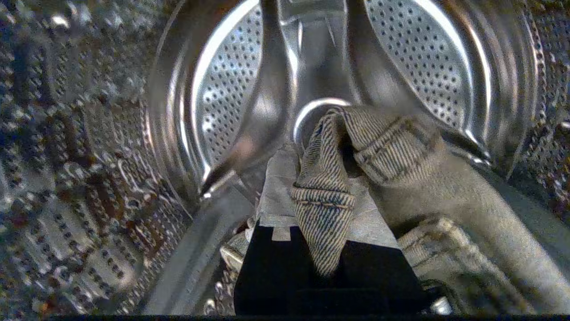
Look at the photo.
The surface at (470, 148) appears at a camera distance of 50.7 cm.
